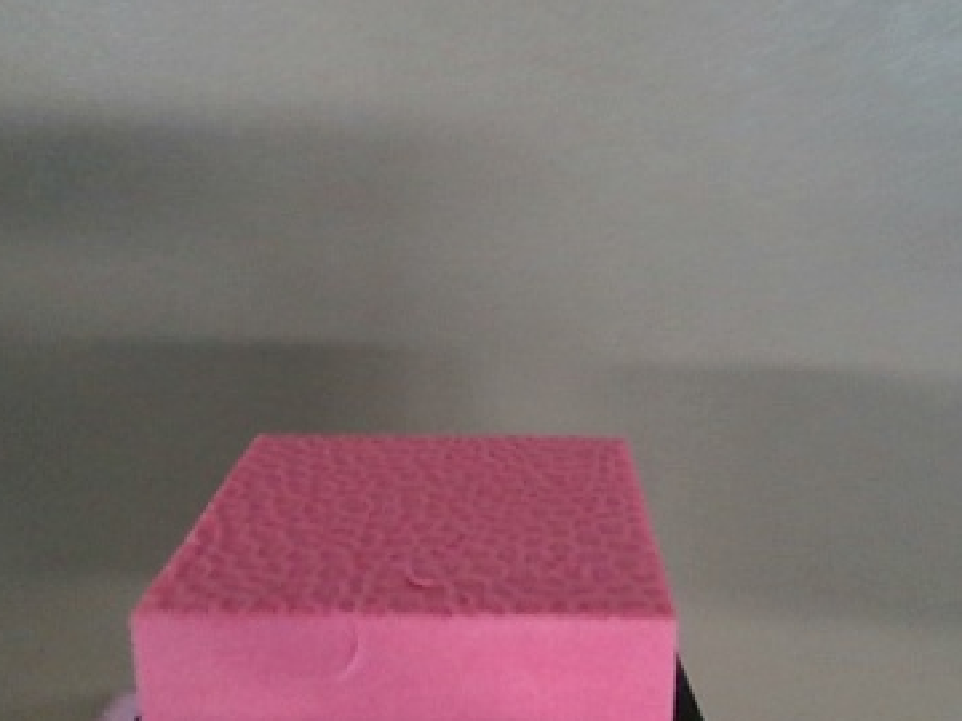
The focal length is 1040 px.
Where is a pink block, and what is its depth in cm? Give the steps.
Position in the image: (407, 642)
Edges: (140, 683), (672, 683)
Size in pixels = 672 - 140 = 532 px
Real size ≈ 5.5 cm
Depth = focal length * real size / size in pixels = 1040 * 5.5 / 532 = 10.8 cm
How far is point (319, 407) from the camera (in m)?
0.28
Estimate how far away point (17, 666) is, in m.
0.30
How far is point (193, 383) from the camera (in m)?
0.28
